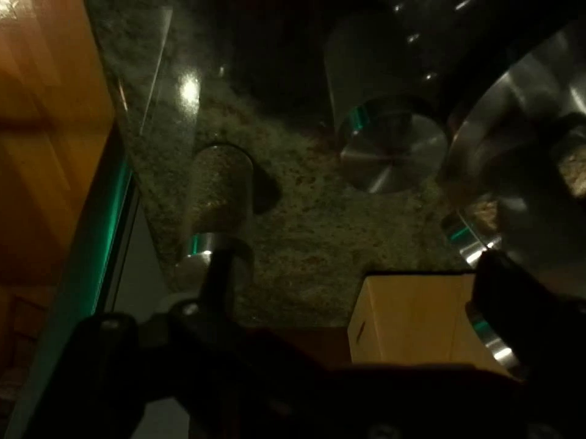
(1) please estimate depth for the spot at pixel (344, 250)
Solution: 392 millimetres
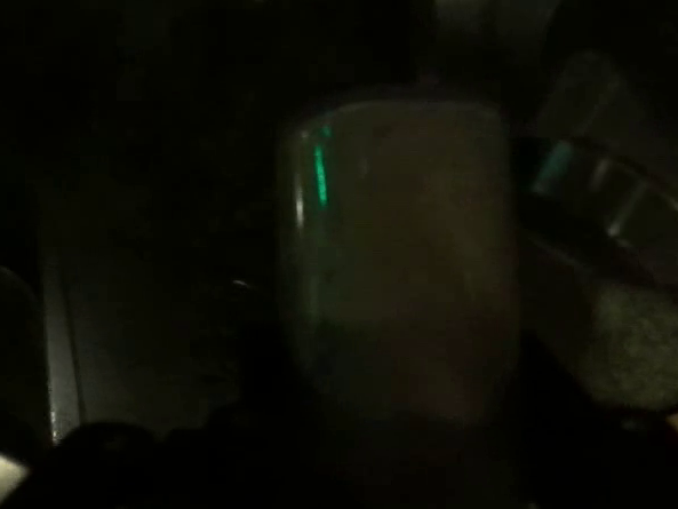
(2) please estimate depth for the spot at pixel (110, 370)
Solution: 250 millimetres
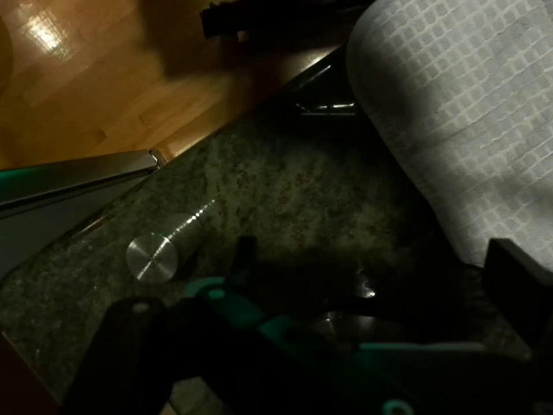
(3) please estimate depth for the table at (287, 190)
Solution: 423 millimetres
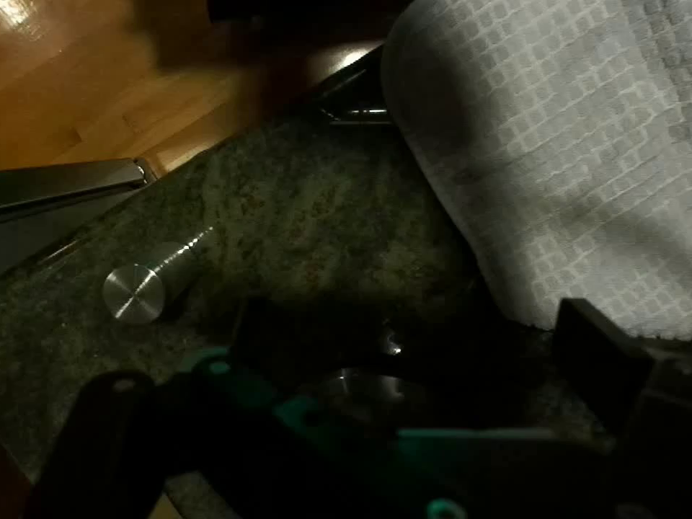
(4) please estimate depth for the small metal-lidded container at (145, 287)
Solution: 356 millimetres
